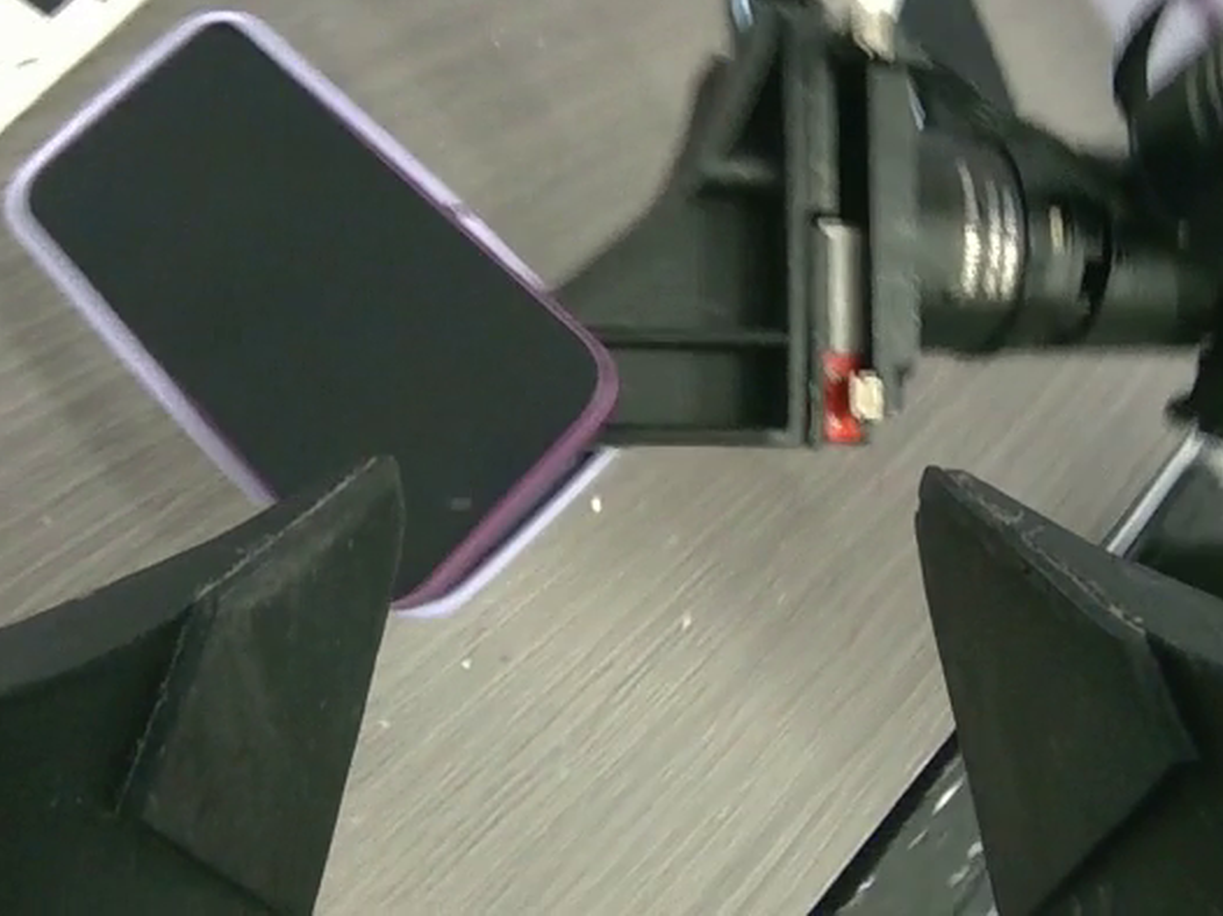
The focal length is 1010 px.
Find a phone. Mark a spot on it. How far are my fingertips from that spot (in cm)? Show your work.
Where the fingertips would meet: at (652, 484), depth ≈ 14.9 cm
Phone: at (282, 277), depth ≈ 22.5 cm
Ahead = object depth − fingertip depth = 22.5 − 14.9 = 7.6 cm
Right of the fingertips ≈ -8.5 cm
Down from the fingertips ≈ -3.7 cm
Straight-line distance = √(ahead² + right² + down²) = √(7.6² + (-8.5)² + (-3.7)²) = 12.0 cm
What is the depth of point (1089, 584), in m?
0.093
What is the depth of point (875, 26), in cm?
22.3
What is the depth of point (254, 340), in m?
0.220
